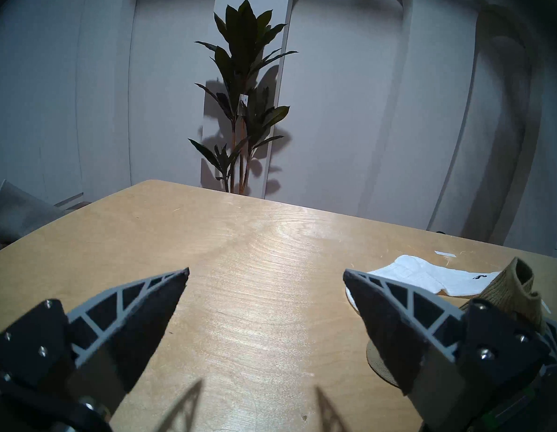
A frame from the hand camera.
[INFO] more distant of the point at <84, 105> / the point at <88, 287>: point at <84, 105>
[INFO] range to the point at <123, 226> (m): 0.33
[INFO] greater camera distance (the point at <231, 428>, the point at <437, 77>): point at <437, 77>
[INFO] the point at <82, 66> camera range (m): 1.45
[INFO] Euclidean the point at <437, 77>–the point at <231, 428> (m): 1.92
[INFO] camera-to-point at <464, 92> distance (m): 1.32
